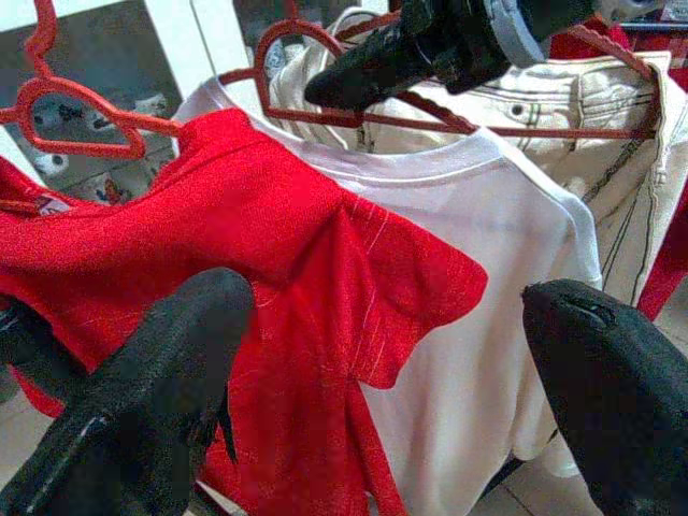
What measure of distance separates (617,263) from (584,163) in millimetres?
85

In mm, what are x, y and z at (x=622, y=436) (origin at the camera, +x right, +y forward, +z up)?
(44, 69, -28)

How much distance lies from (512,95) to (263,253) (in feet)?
0.860

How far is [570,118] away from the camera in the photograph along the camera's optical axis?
326 millimetres

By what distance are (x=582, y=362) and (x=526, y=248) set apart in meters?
0.213

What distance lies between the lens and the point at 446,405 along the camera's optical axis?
0.428 metres

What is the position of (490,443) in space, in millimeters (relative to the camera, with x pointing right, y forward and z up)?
(148, 449, -191)

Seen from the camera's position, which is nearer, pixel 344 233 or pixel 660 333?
pixel 660 333

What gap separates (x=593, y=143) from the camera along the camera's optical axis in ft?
1.085

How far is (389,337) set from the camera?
216mm

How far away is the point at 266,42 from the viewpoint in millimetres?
273

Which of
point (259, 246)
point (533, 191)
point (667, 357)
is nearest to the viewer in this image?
point (667, 357)

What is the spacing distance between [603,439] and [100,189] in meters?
0.901

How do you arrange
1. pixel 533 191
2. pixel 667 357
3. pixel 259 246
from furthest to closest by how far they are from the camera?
pixel 533 191 → pixel 259 246 → pixel 667 357

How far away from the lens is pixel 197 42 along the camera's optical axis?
63.0 centimetres

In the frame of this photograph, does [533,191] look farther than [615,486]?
Yes

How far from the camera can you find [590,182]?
0.352m

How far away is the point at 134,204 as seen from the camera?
161 millimetres

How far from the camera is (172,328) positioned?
0.072 meters

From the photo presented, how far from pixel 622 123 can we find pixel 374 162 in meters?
0.192

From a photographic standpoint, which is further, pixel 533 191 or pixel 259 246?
pixel 533 191

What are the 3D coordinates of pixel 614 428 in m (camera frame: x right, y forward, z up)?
(0.044, 0.071, -0.028)

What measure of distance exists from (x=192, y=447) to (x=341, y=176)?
0.739 ft
